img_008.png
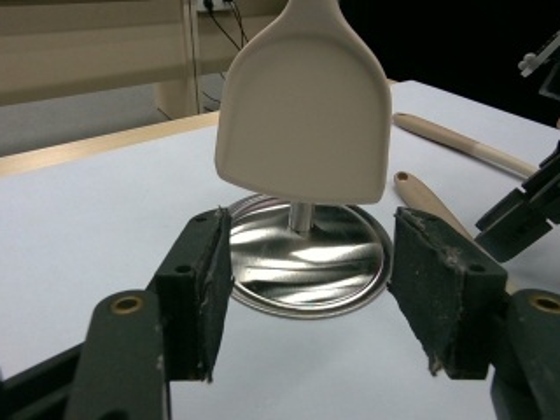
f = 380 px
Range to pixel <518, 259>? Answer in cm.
30.0
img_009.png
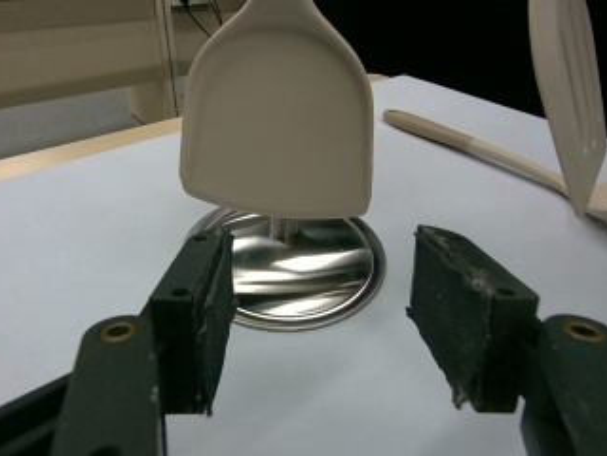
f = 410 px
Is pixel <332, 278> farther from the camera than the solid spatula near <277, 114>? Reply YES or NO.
YES
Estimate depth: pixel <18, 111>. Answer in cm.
179.2
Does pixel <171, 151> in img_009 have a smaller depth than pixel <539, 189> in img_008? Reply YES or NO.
NO
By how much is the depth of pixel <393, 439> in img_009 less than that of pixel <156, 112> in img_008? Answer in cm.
166.0
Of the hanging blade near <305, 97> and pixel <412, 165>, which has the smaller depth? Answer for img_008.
hanging blade near <305, 97>
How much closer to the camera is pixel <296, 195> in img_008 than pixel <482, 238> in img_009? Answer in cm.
13.2
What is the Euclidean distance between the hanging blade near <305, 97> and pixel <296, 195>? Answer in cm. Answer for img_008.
5.0
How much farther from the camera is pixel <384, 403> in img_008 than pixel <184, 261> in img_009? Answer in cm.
11.5
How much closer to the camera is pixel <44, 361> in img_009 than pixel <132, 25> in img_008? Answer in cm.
106.0
